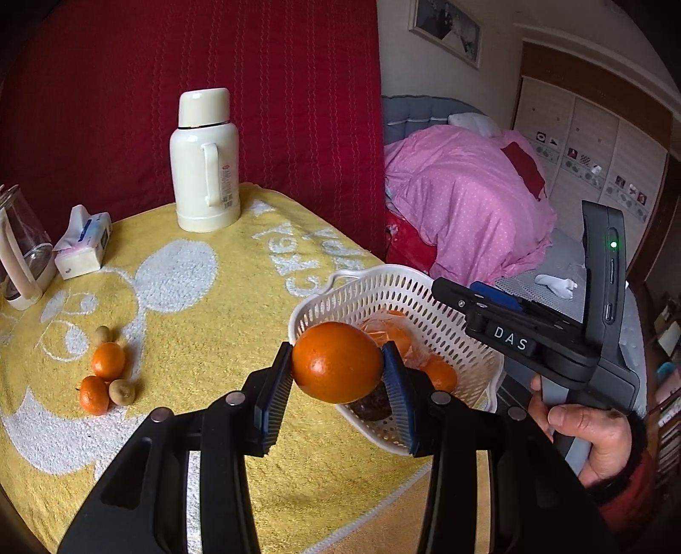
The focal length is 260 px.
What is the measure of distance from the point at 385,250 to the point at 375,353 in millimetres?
1329

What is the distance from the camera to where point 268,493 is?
150 mm

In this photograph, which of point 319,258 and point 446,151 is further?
point 446,151

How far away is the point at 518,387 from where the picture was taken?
25.9 cm

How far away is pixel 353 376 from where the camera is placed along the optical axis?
0.10m

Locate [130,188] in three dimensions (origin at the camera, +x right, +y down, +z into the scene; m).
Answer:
(-0.695, -0.310, 0.633)

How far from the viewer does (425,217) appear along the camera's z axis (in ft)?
3.82

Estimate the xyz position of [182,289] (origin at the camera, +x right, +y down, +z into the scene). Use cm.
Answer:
(-20.3, 1.2, 30.1)

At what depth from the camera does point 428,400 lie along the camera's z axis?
7.6 cm

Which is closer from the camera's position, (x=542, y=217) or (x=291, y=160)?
(x=291, y=160)

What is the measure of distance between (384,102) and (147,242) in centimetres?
143.0

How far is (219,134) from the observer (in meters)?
0.33

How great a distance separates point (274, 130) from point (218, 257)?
28.74 inches

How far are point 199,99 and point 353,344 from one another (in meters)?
0.41

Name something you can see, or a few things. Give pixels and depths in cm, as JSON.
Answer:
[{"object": "counter", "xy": [204, 324], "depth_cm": 26.8}, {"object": "white perforated basket", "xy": [409, 290], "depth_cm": 28.2}]

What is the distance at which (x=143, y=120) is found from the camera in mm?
561

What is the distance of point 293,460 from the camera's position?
6.98 inches

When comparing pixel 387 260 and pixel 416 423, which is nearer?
pixel 416 423
